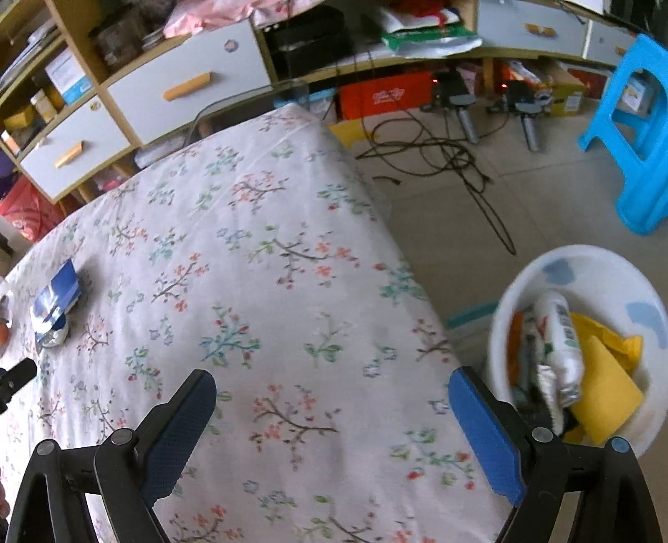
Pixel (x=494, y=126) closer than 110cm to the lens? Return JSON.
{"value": true}
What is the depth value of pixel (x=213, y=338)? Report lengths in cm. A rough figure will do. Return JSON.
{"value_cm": 19}
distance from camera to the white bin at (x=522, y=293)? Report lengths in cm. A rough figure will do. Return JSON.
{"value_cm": 18}
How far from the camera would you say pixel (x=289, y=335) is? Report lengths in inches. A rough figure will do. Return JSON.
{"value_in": 7}
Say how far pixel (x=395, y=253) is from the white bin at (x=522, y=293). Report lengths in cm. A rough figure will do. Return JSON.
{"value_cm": 10}
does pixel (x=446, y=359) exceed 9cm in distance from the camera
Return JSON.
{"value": true}
